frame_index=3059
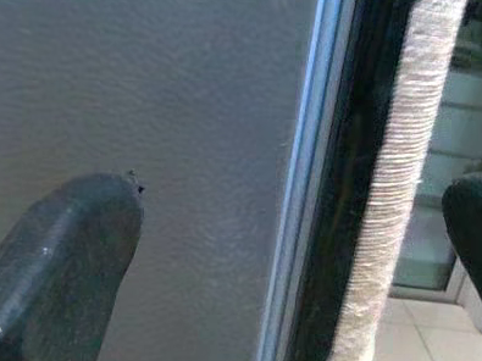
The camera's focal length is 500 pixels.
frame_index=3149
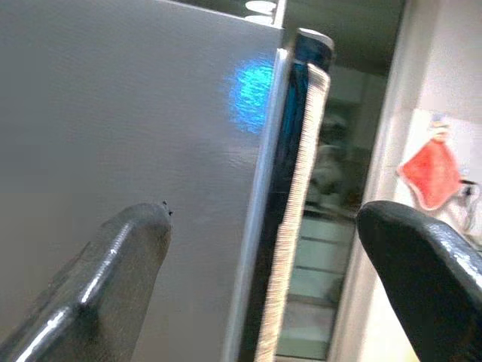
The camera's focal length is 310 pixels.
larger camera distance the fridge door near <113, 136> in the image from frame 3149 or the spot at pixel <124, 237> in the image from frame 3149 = fridge door near <113, 136> in the image from frame 3149
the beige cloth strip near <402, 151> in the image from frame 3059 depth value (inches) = 5.9
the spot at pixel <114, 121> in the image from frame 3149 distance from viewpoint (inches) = 9.2
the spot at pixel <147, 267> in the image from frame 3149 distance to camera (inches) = 3.1
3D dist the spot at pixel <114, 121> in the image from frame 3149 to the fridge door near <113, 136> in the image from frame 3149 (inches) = 0.5
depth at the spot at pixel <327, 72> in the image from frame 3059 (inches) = 5.6
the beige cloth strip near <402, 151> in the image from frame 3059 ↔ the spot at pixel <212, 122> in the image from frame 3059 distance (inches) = 2.3
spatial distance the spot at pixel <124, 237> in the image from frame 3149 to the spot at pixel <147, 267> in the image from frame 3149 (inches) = 0.5
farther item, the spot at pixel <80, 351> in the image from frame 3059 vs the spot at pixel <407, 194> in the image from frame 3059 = spot at pixel <407, 194> in the image from frame 3059
